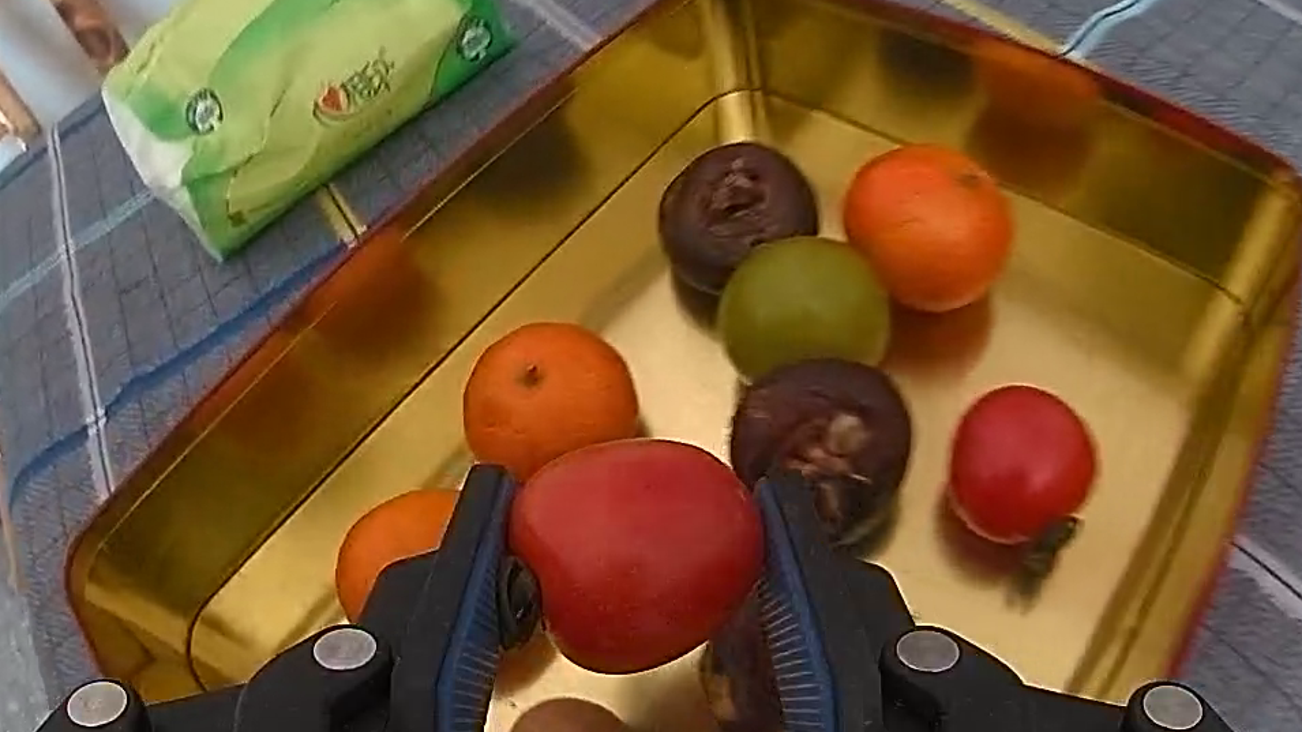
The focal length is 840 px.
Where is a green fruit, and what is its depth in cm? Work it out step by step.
Pixel: (803, 307)
Edge pixels: (715, 317), (887, 295)
Span in pixels = sqrt((887 - 715)^2 + (317 - 295)^2) = 173 px
Actual span ≈ 3.7 cm
Depth = focal length * actual span / span in pixels = 840 * 3.7 / 173 = 18.0 cm
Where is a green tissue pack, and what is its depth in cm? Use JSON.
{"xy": [306, 77], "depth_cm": 25.5}
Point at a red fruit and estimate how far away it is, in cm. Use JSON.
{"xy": [636, 554], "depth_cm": 9.9}
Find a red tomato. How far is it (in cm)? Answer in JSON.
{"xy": [1021, 464], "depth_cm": 14.4}
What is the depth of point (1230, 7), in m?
0.253
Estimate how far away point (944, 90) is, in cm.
20.6
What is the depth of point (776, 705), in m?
0.128
